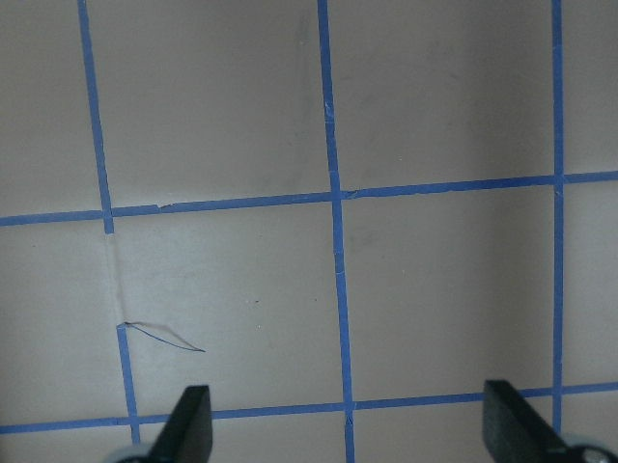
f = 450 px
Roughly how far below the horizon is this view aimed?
82 deg
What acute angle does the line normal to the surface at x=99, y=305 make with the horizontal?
90 deg
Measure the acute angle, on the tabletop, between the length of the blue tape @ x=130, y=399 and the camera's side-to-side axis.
86 deg
